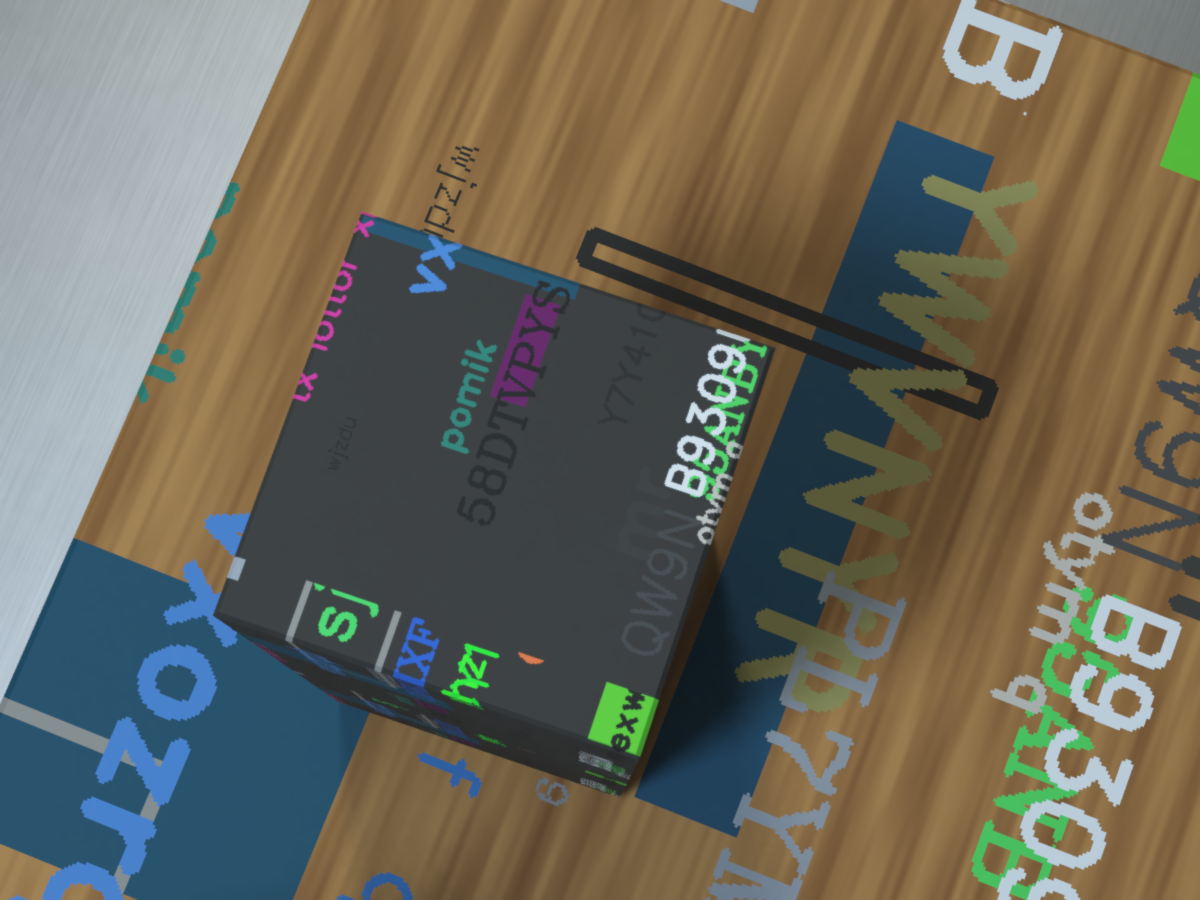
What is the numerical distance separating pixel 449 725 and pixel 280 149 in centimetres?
17.7

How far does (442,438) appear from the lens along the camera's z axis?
373mm

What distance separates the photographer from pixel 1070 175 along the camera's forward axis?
583 mm

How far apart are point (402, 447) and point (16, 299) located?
1.10m

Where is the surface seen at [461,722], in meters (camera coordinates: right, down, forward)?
(-0.027, 0.052, 0.443)

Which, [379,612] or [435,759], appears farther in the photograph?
[435,759]

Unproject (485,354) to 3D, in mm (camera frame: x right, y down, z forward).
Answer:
(-19, -15, 375)

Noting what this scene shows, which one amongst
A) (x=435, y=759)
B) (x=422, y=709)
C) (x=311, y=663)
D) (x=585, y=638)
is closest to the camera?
(x=585, y=638)

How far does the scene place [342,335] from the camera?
0.38 metres

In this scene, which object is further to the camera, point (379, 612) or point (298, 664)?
point (298, 664)

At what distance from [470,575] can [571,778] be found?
0.581ft

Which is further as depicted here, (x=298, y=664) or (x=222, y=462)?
(x=222, y=462)

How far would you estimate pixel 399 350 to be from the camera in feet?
1.23

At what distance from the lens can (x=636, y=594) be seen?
1.209 feet

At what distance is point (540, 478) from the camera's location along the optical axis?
0.37m

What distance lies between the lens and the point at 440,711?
42.8cm

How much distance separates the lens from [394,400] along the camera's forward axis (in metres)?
0.37

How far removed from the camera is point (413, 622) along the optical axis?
367mm

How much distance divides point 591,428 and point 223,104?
111.8 cm

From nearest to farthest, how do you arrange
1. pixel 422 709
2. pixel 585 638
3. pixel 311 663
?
pixel 585 638, pixel 311 663, pixel 422 709

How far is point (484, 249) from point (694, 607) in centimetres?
10.4

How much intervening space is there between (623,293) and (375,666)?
226mm

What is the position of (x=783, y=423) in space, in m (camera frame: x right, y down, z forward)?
(0.045, -0.007, 0.571)
